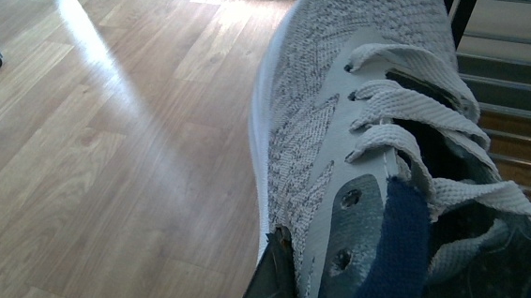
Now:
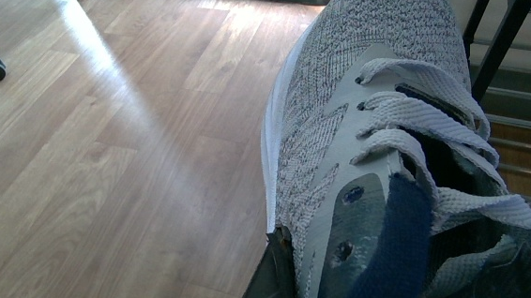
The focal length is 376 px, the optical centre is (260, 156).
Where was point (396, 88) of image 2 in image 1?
moved
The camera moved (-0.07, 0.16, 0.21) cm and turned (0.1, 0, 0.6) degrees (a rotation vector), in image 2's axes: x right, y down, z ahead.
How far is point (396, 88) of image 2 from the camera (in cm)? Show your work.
Match in image 1: it moved, so can't triangulate
Depth by eye ≈ 10.9 cm
